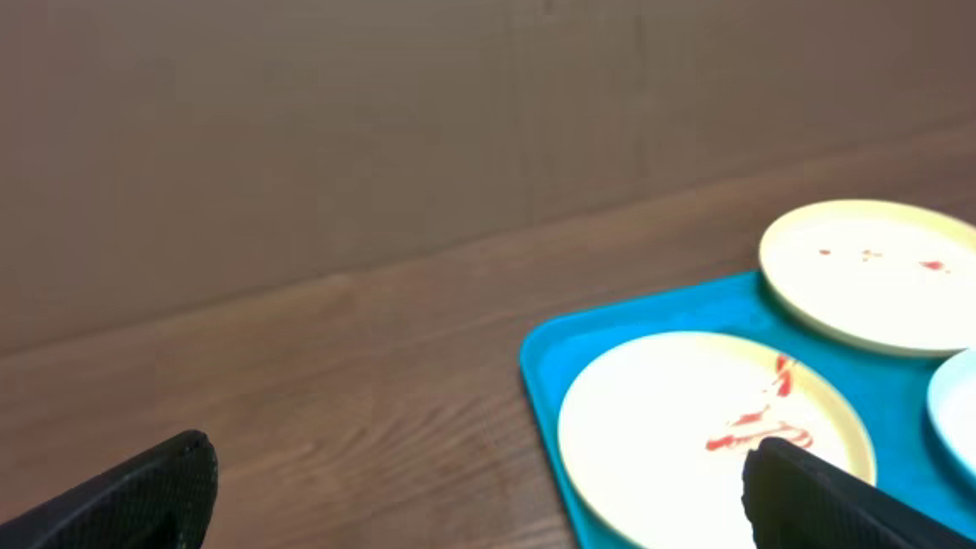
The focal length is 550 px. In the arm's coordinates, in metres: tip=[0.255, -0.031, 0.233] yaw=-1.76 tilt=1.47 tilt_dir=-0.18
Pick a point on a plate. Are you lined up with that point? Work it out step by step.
Plate: at (679, 399)
Spot straight below the gripper: below the image
Gap right in the image ≈ 0.111 m
Gap up in the image ≈ 0.224 m
Image right, in the arm's axes = (cos(yaw), sin(yaw)) = (cos(-1.76), sin(-1.76)) = (-0.188, -0.982)
Image up, in the arm's axes = (-sin(yaw), cos(yaw)) = (0.982, -0.188)
Move = gap right × image right + gap up × image up = 0.111 × (-0.188, -0.982) + 0.224 × (0.982, -0.188) = (0.199, -0.151) m
Goal = tip + move = (0.255, -0.031) + (0.199, -0.151) = (0.454, -0.182) m
Length of the move = √(0.199² + (-0.151)²) = 0.250 m
Lined up (within 0.02 m)? 0.250 ≥ 0.02, so no
